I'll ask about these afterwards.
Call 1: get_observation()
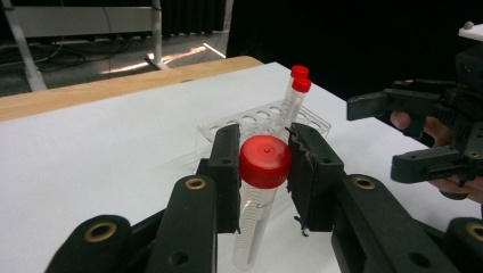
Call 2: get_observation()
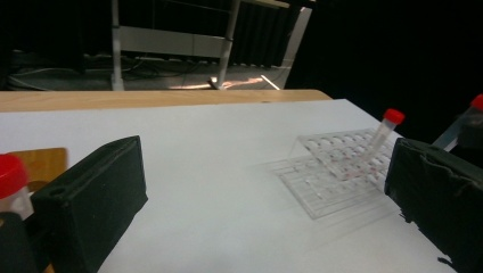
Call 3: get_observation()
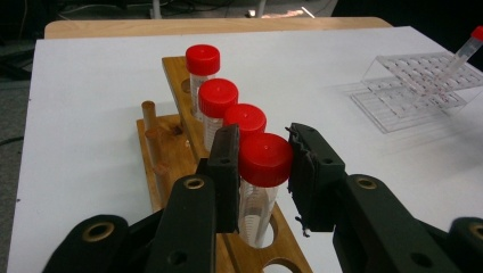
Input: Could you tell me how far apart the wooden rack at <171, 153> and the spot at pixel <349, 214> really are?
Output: 197 mm
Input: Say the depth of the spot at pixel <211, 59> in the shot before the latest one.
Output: 2378 mm
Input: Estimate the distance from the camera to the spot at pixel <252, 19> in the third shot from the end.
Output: 1419 mm
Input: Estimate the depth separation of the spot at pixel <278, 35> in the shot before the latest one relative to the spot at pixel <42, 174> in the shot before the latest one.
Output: 2353 mm
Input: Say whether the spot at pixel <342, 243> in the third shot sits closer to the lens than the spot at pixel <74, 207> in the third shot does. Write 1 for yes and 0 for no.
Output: 1
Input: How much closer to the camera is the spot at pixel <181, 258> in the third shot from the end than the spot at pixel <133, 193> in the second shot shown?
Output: 33 mm
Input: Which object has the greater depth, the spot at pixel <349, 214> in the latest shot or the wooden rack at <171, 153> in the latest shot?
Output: the wooden rack at <171, 153> in the latest shot
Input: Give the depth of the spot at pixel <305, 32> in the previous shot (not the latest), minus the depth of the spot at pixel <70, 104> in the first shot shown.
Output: 1113 mm
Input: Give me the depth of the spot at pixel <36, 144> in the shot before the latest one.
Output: 294 mm
